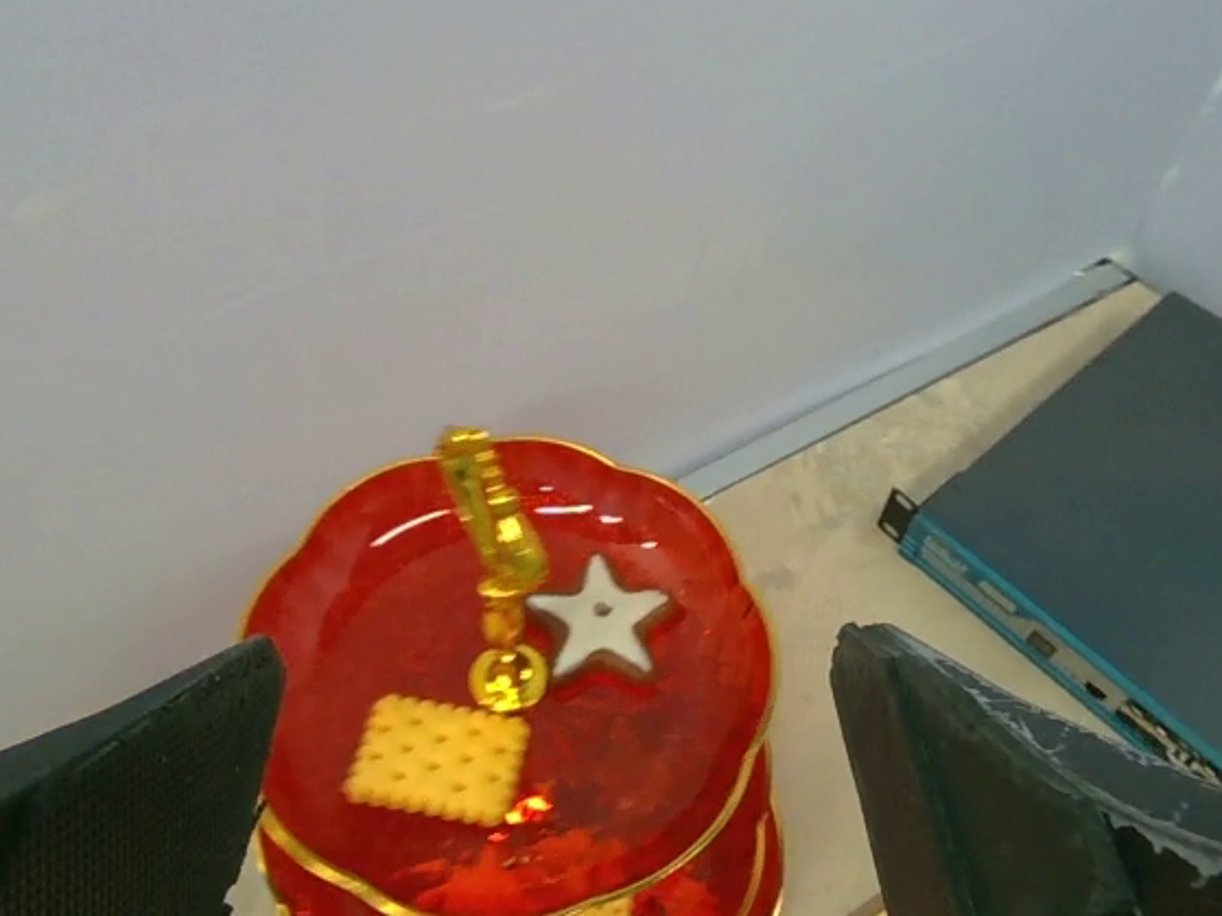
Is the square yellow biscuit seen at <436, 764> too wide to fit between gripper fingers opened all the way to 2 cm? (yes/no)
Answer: Yes.
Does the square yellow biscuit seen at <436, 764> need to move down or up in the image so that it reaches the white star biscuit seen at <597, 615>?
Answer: up
